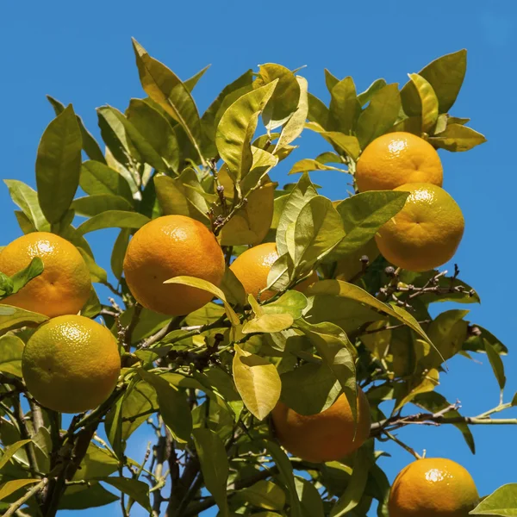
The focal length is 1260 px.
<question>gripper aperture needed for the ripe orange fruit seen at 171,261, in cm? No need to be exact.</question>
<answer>7 centimetres</answer>
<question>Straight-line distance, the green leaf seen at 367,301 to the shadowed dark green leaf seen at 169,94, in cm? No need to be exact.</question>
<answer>27 centimetres</answer>
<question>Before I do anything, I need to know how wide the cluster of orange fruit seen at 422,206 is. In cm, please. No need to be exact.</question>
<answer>6 centimetres</answer>
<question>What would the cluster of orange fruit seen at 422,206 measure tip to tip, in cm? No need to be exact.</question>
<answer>11 centimetres</answer>
